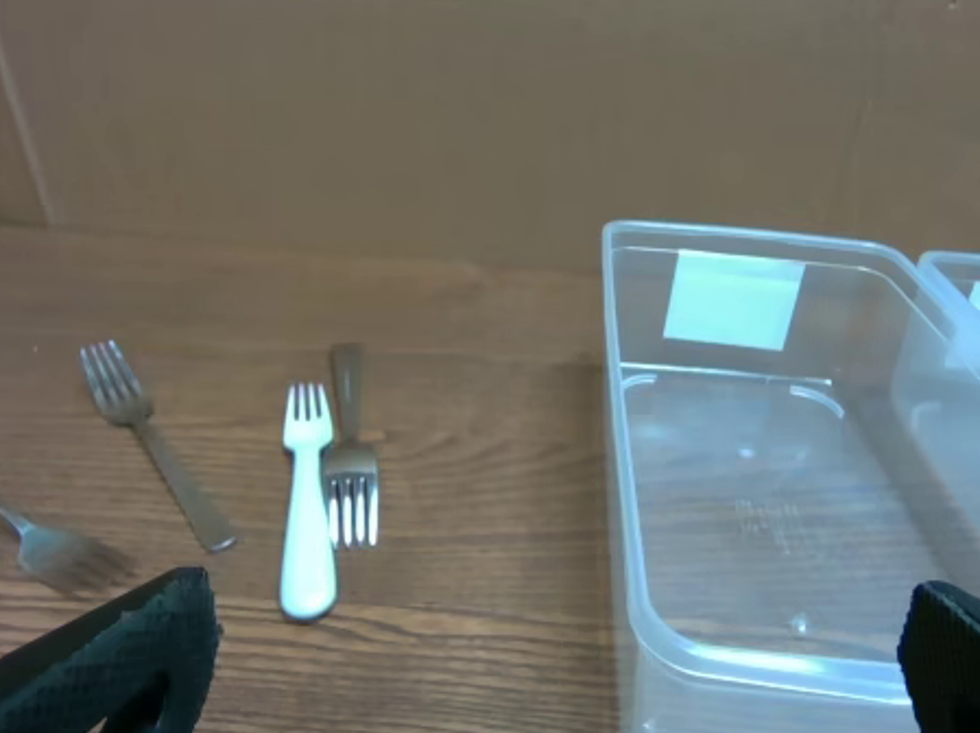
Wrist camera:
Question: Suppose the metal fork at x=121, y=400 gets towed away from the white plastic fork at x=306, y=568. Which side of the metal fork at x=121, y=400 is at the back, right or left?
Answer: right

Question: Suppose the metal fork at x=121, y=400 and the white plastic fork at x=306, y=568 switched positions. On which side of the white plastic fork at x=306, y=568 would the metal fork at x=121, y=400 then be, right or left?
Answer: right

